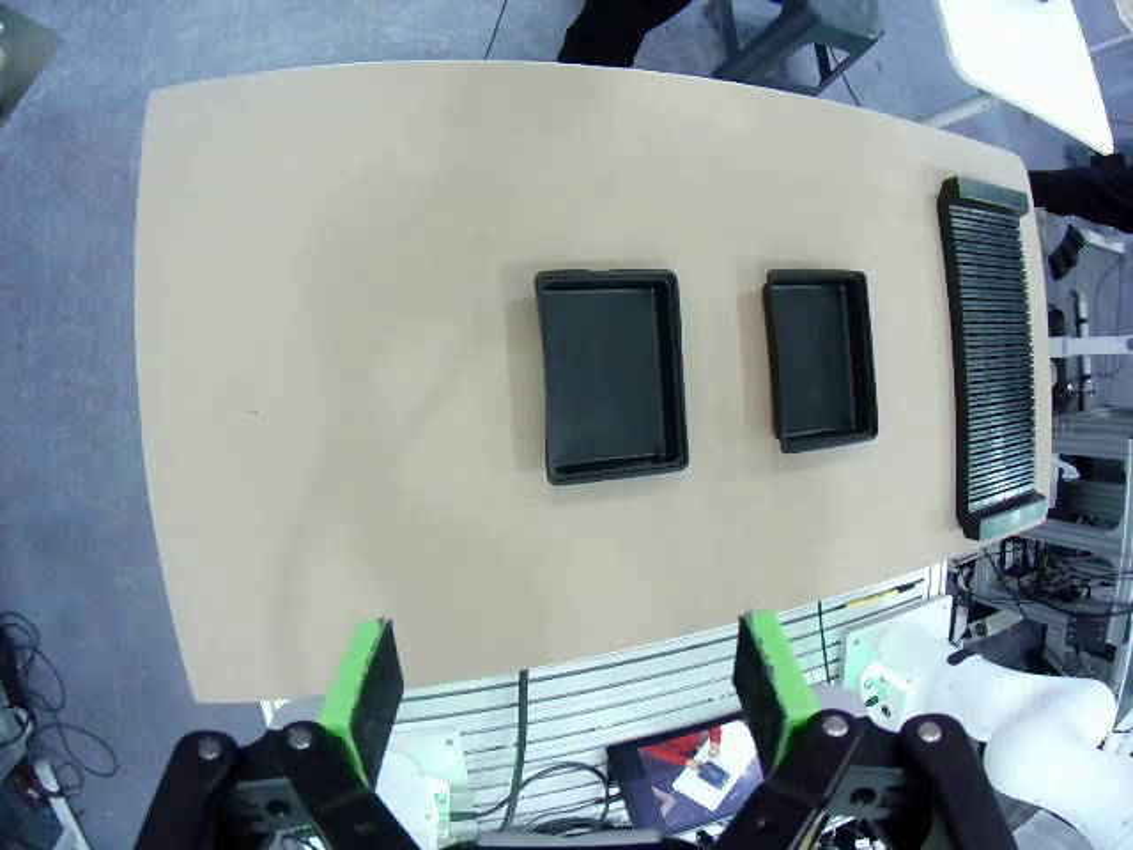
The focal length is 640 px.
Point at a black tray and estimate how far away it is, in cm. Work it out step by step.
Location: (608, 323)
Opposite edges: (605, 271), (618, 476)
Size in pixels = √((618 − 605)² + (476 − 271)²) = 205 px
Real size ≈ 18.8 cm
Depth = focal length × real size ÷ size in pixels = 640 × 18.8 ÷ 205 = 58.7 cm
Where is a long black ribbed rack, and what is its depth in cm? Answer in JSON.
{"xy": [994, 353], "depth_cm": 73.2}
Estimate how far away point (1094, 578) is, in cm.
174.4
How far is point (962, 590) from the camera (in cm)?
188.0
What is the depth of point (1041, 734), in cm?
53.6
